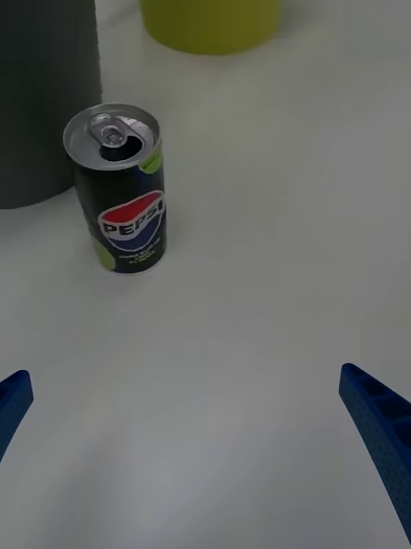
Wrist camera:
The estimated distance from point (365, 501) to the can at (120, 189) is 20.9 cm.
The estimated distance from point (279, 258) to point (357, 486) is 14.9 cm.
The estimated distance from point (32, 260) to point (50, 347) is 7.2 cm.
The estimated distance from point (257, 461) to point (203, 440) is 3.2 cm.
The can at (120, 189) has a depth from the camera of 21.6 cm.
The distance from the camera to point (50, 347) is 26.0 cm.
